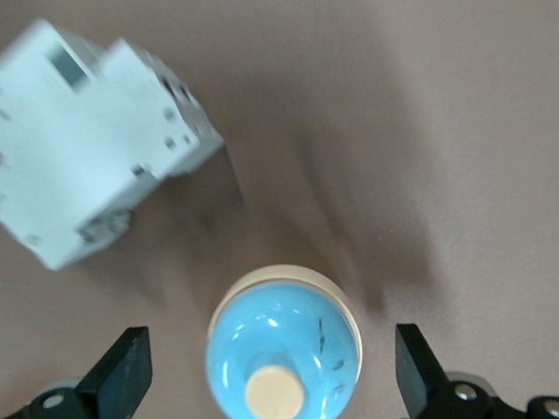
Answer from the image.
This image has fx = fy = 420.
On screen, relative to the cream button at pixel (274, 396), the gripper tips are higher.
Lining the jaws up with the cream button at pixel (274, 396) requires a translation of 0.1 inches right and 0.3 inches down.
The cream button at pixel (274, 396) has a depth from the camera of 5.4 inches.
